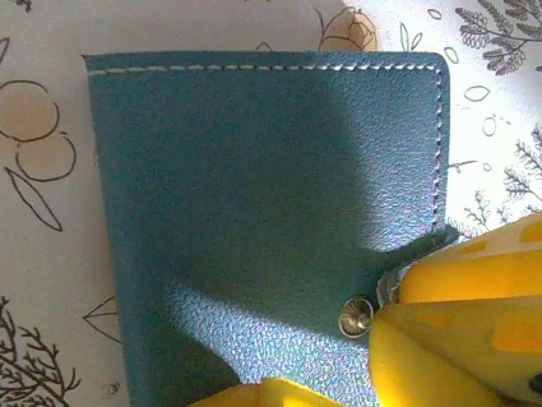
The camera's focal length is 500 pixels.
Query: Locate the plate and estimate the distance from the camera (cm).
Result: I can't see the plate here.
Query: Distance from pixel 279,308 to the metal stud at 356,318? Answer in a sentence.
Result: The estimated distance from pixel 279,308 to the metal stud at 356,318 is 1.9 cm.
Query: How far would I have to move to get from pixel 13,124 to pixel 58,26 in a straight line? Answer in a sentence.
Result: The Euclidean distance from pixel 13,124 to pixel 58,26 measures 1.8 cm.
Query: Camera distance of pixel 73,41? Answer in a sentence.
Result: The distance between the lens and pixel 73,41 is 8.4 cm.
